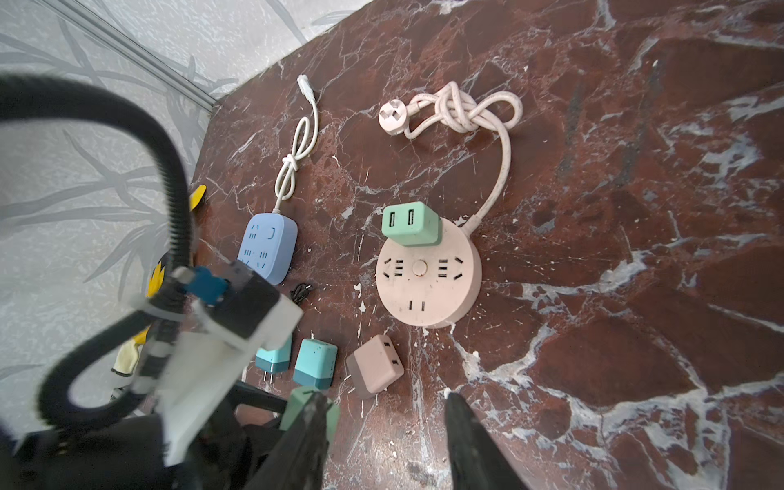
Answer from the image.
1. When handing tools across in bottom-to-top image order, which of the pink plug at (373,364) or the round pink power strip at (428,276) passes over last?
the round pink power strip
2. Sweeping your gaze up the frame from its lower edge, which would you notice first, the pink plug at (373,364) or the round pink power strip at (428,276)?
the pink plug
